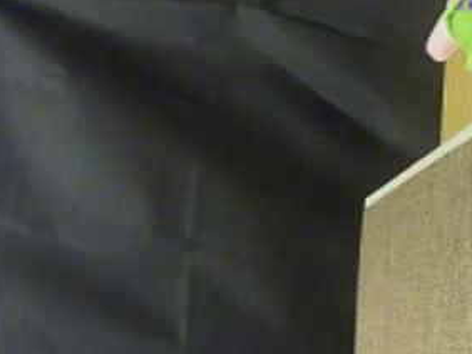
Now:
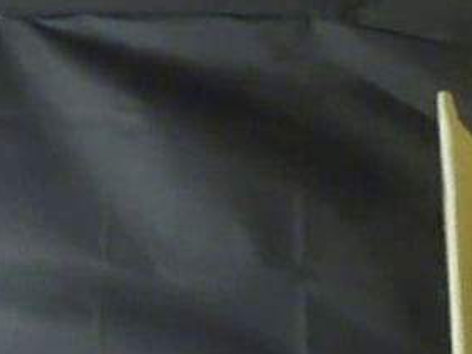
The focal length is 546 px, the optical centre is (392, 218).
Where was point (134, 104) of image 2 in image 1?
[60, 72]
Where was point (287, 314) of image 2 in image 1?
[174, 281]
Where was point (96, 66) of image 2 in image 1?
[31, 32]
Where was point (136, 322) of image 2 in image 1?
[39, 276]
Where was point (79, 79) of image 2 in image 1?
[14, 42]
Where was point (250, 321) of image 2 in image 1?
[140, 284]
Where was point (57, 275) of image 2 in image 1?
out of view
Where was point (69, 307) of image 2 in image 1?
out of view
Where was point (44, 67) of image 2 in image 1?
out of view
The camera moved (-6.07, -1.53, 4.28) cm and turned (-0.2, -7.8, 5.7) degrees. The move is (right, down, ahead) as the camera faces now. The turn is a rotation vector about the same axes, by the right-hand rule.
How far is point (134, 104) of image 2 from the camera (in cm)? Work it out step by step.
Same point in image 1: (60, 72)
Lens distortion: too large to triangulate
Depth by eye ≈ 68.8 cm
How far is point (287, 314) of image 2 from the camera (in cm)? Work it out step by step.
Same point in image 1: (174, 281)
Lens distortion: too large to triangulate
Depth by eye ≈ 70.8 cm
